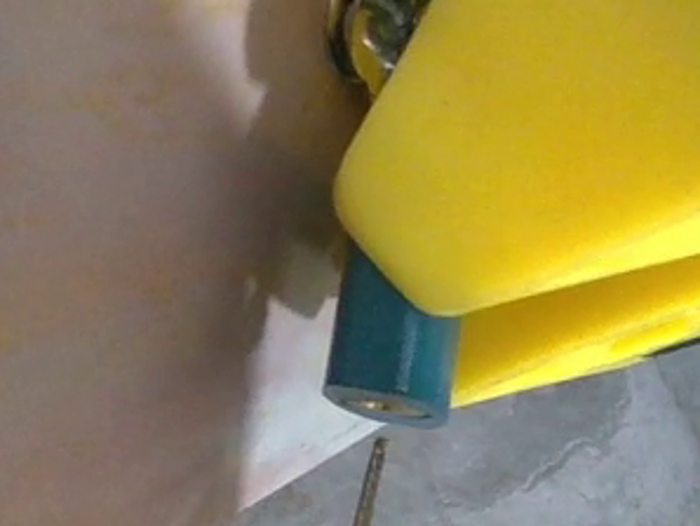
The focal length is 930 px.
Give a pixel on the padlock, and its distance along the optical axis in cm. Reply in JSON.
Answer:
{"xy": [391, 344], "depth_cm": 7.6}

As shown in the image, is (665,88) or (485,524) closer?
(665,88)

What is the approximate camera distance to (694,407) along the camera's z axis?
0.45 meters

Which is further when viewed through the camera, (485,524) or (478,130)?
(485,524)

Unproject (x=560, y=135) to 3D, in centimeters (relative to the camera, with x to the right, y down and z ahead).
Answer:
(1.4, -0.9, 6.4)

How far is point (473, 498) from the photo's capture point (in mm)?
307

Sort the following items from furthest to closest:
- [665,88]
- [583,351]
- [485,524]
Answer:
[485,524], [583,351], [665,88]

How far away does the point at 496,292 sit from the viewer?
70mm

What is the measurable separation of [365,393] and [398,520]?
0.702ft

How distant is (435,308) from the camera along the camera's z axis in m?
0.07

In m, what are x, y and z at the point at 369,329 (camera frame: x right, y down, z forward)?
(0.002, 0.006, 0.076)

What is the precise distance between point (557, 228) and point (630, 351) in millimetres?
43

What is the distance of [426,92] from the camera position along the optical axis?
6.8 centimetres

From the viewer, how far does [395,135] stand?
0.229ft

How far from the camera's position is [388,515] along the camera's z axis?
0.28 m

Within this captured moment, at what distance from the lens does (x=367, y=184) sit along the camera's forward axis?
0.07m

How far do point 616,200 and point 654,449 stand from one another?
0.37 meters

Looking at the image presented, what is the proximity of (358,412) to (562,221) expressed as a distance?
0.090 feet
